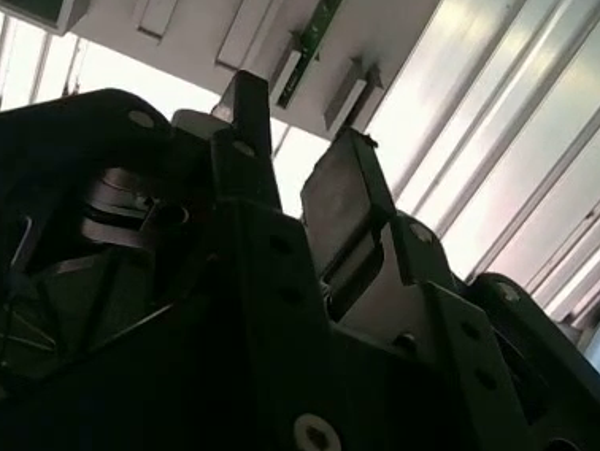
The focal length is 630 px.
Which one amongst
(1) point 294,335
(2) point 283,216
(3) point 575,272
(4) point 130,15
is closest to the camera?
(1) point 294,335

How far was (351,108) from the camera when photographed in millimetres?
326

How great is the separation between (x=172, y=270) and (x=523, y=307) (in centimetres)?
6.7

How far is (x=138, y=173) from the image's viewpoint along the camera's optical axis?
10.4 centimetres

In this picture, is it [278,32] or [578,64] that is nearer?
[278,32]

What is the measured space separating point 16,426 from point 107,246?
1.92 inches

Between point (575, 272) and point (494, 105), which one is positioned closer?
point (494, 105)

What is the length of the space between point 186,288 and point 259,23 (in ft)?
0.755

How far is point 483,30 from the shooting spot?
326mm

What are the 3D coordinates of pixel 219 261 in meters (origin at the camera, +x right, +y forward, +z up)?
(-0.012, 0.091, -0.005)

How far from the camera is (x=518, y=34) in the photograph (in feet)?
1.073

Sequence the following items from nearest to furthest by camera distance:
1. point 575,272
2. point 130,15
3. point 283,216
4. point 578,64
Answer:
point 283,216 < point 130,15 < point 578,64 < point 575,272

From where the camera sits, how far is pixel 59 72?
336 millimetres

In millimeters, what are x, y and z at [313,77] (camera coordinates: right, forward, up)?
(7, 330, 79)

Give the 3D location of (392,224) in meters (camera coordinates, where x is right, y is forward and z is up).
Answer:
(0.018, 0.128, 0.000)

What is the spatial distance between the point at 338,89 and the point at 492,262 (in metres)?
0.166

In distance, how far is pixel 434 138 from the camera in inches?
14.37

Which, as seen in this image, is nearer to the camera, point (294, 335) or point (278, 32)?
point (294, 335)

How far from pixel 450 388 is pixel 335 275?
0.169 ft

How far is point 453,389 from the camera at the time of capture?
86mm

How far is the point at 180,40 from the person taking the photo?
0.316 meters

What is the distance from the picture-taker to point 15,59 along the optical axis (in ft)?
1.085
